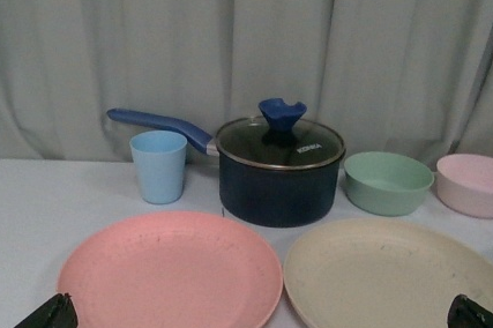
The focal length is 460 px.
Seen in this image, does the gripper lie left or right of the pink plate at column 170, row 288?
right
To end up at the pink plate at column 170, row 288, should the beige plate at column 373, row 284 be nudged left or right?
left
